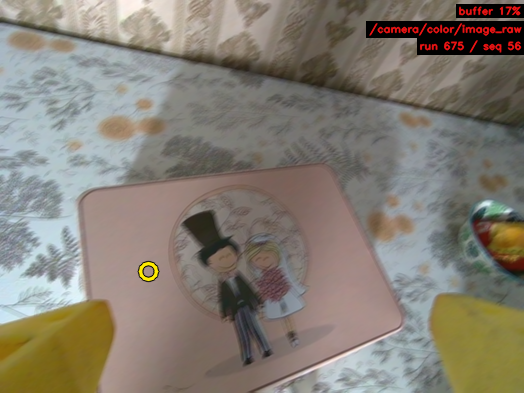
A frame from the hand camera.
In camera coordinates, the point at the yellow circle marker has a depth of 23 cm.
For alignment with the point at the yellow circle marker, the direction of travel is left.
